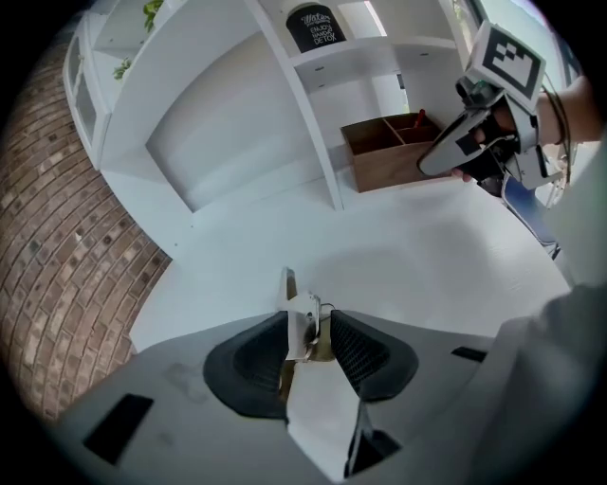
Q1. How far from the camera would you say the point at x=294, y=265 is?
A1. Maybe 0.202 m.

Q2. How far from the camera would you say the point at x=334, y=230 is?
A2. Maybe 0.224 m.

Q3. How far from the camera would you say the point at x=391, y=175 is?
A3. Maybe 0.224 m.

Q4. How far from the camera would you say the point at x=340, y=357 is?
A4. Maybe 0.084 m.

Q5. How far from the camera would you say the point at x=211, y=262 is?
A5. Maybe 0.306 m.

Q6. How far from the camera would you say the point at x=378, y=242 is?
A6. Maybe 0.176 m.

